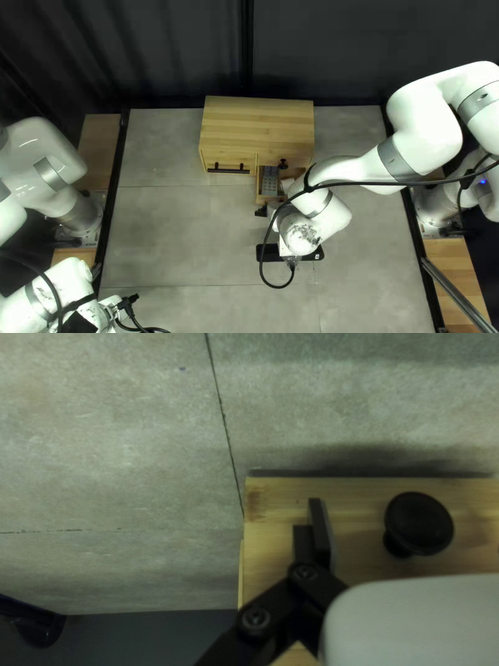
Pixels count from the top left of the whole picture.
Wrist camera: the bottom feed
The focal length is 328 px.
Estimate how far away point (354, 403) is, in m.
0.145
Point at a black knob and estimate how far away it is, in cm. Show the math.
Position in the image: (419, 523)
Opposite edges: (385, 525), (453, 525)
Apparent size = 453 - 385 = 68 px
Actual size: about 3.3 cm
Distance = focal length * actual size / apparent size = 328 * 3.3 / 68 = 15.9 cm
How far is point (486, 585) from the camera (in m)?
0.079
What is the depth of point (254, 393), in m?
0.138
